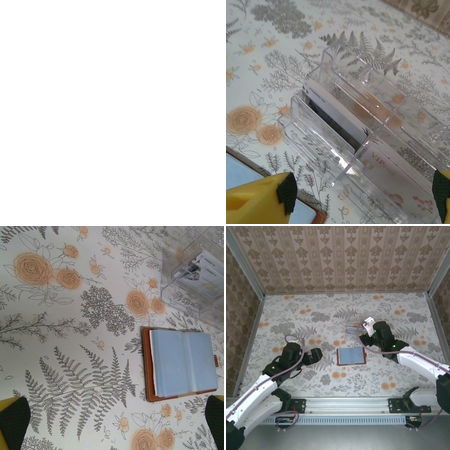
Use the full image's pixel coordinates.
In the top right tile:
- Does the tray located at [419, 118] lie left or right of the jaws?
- right
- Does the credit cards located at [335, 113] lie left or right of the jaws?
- left
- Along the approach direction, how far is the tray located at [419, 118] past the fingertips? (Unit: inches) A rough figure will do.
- Approximately 8 in.
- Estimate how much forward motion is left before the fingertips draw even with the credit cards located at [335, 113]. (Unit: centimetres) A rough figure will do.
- The credit cards located at [335, 113] is 11 cm ahead.
